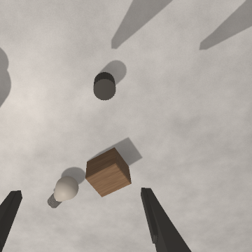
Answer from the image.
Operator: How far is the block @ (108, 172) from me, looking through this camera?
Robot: around 26.4 centimetres
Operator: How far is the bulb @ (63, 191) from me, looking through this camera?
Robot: around 28.0 centimetres
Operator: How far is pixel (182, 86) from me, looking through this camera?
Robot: around 25.8 centimetres
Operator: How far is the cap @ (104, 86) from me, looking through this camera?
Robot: around 22.3 centimetres
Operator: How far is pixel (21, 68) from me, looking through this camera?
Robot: around 23.0 centimetres
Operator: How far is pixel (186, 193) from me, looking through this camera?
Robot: around 33.8 centimetres
